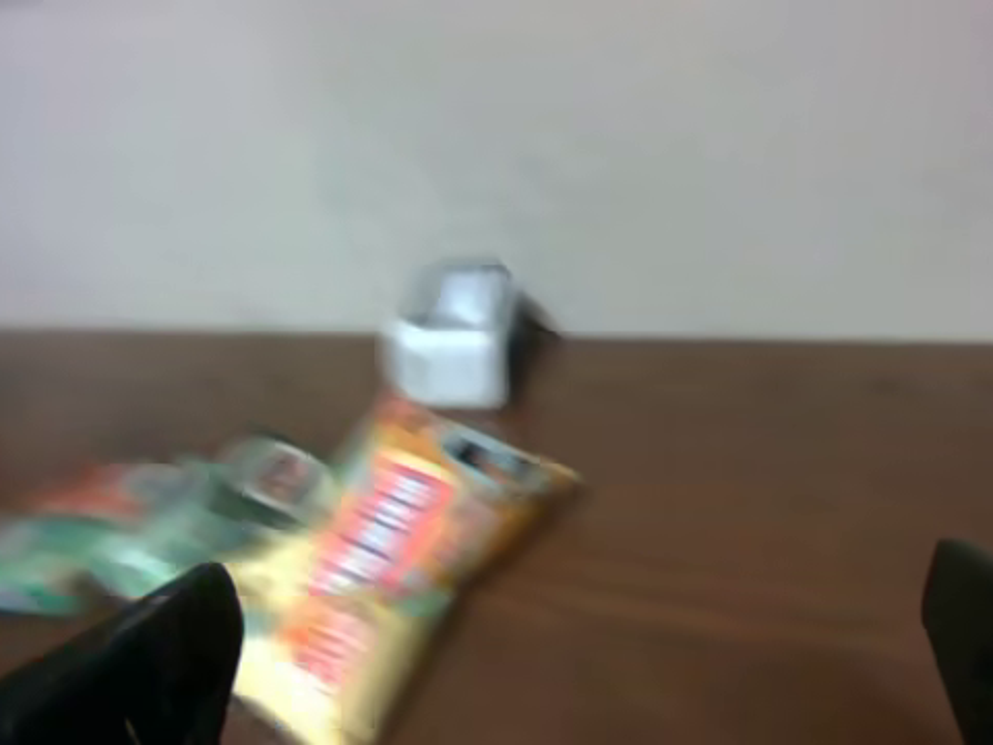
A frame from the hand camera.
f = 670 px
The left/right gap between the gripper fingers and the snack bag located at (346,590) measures 0.102 meters to the left.
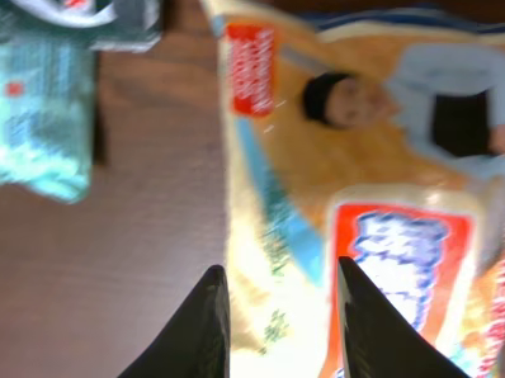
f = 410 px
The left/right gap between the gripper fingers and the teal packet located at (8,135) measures 0.102 meters to the left.
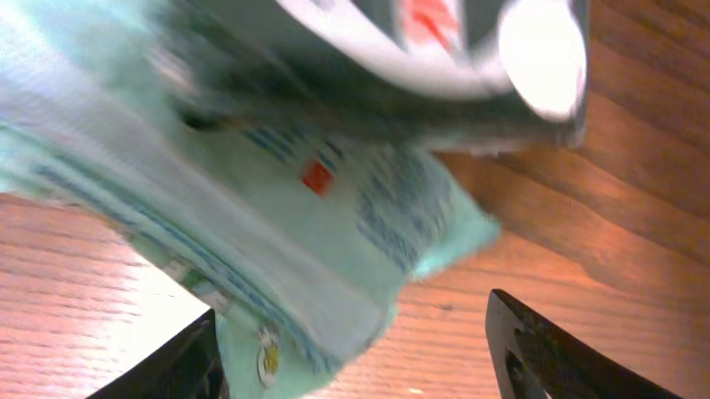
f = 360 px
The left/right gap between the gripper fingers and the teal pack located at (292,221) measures 0.015 meters to the left.
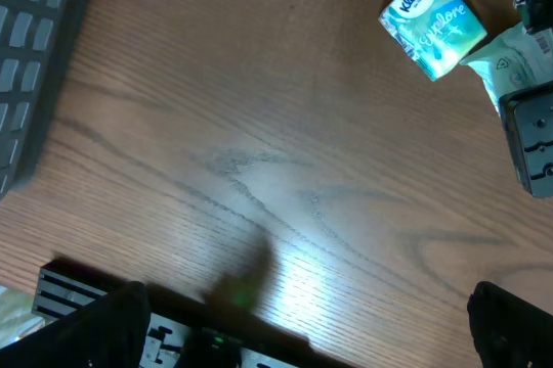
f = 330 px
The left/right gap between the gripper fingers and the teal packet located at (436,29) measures 0.108 meters to the right.
